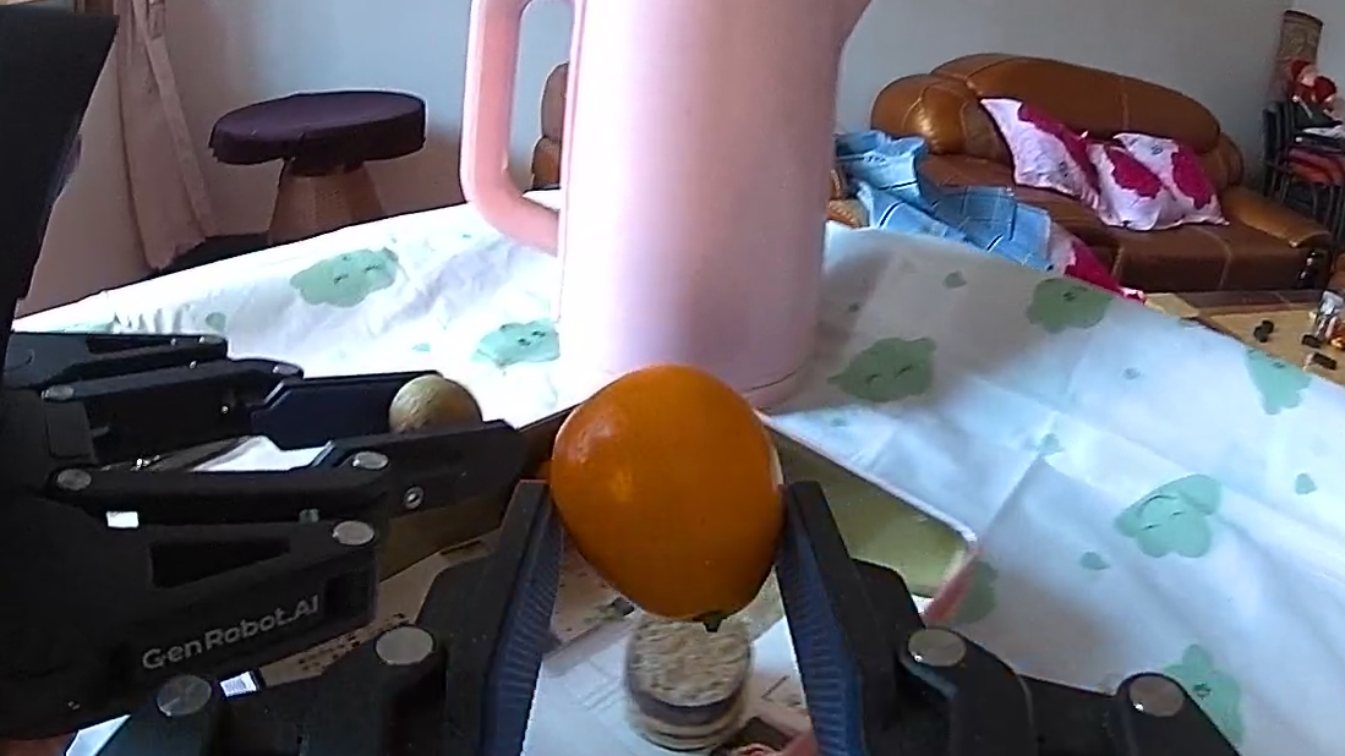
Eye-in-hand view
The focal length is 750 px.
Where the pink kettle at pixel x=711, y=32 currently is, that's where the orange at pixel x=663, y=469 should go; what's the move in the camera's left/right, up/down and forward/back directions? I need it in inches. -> right: 0.8 inches, then up: 5.4 inches, then forward: 7.4 inches
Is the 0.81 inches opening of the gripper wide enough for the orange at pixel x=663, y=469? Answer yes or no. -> no
